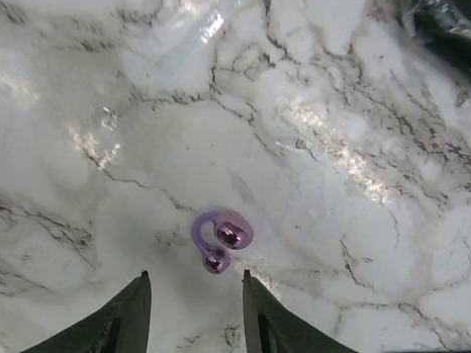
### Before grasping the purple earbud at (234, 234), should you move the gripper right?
yes

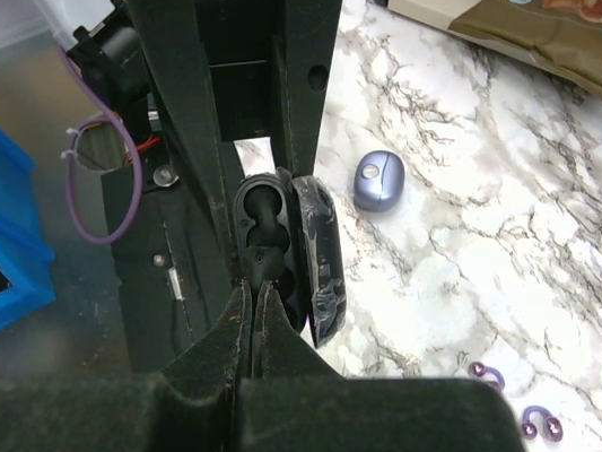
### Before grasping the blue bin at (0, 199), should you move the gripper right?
no

